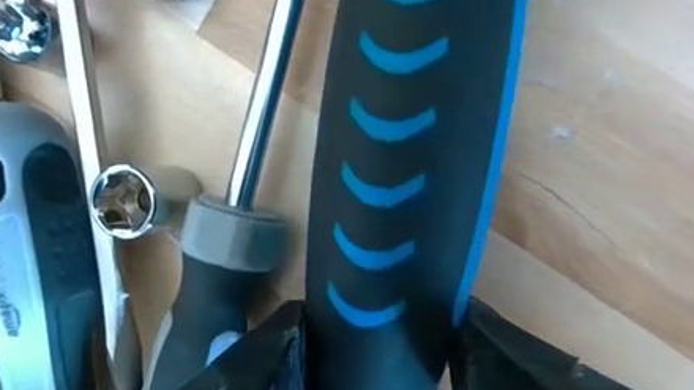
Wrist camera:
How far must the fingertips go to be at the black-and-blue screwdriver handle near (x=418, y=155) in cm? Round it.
4cm.
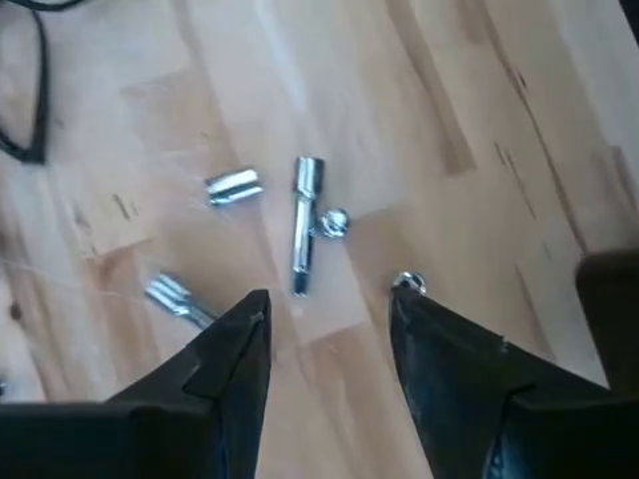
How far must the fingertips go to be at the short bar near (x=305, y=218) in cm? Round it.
12cm.
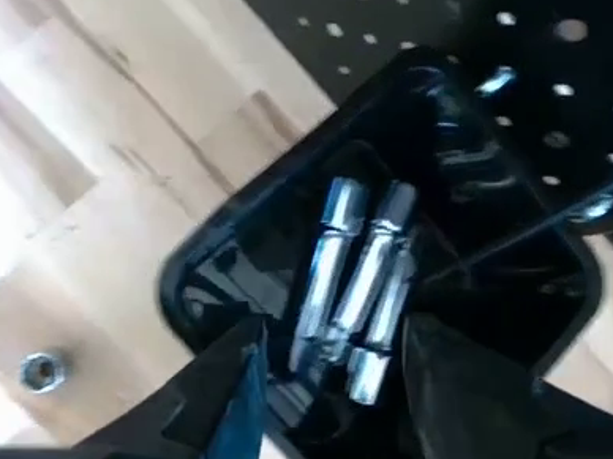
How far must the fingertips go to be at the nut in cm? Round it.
15cm.
